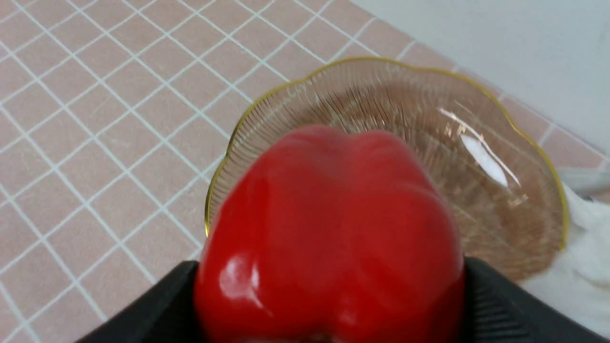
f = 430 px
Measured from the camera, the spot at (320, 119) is 13.3 inches away.
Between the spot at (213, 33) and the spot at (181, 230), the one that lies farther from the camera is the spot at (213, 33).
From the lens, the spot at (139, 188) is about 12.1 inches away.
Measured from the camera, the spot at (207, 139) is 12.9 inches away.
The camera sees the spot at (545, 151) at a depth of 13.2 inches.
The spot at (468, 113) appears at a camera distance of 13.1 inches.
